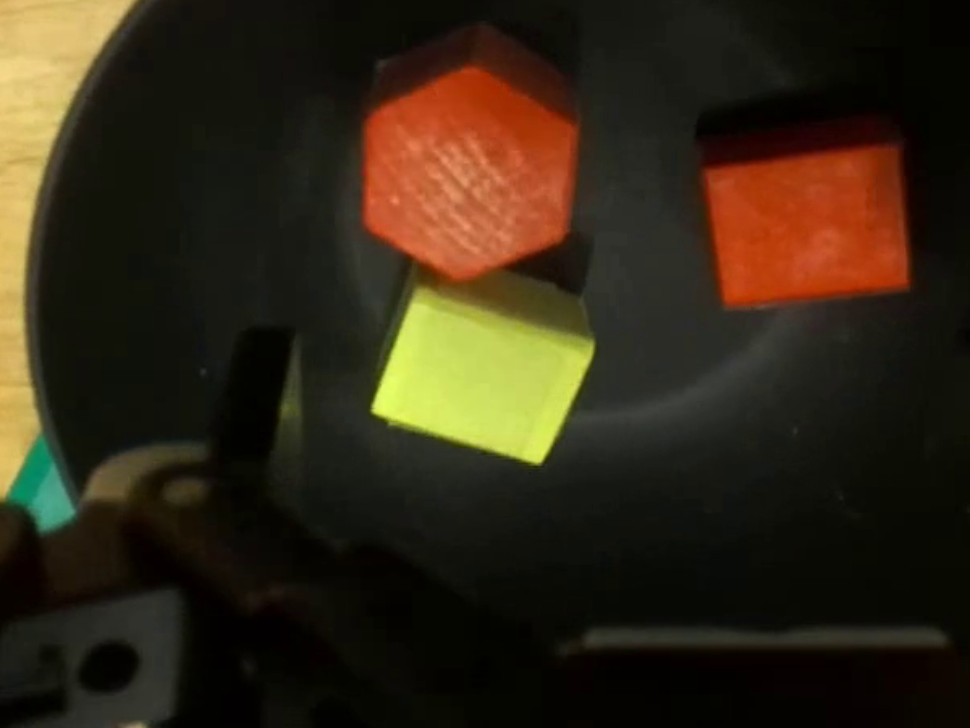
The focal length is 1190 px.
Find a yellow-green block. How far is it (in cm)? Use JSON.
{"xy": [487, 358], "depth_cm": 21.0}
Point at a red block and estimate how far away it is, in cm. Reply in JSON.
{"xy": [472, 115], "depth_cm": 19.1}
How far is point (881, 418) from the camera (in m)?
0.23
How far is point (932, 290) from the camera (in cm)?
21.7
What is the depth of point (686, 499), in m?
0.24
